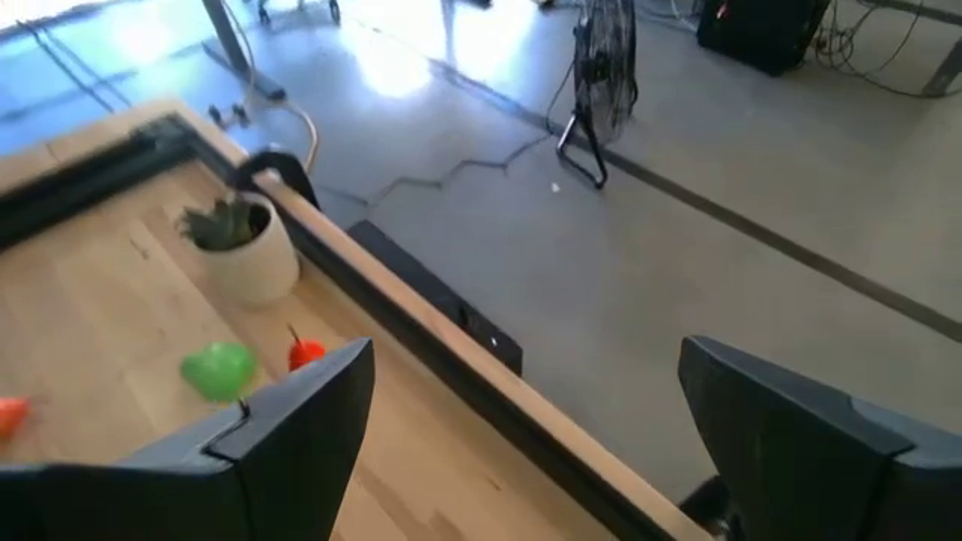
> The green fruit — how much sideways and how much up or down to line up (meters)?
Left: 0.232 meters, then down: 0.157 meters.
> left or right of the gripper, the small potted plant?
Left.
> From the jaws, how far left or right is the small white plant pot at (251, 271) (meters)?
Left: 0.218 meters.
> how far ahead along the gripper direction is the green fruit
Measure in meters.
0.243 meters.
> What's the depth of the small white plant pot in this frame (meters)?
0.420 meters.
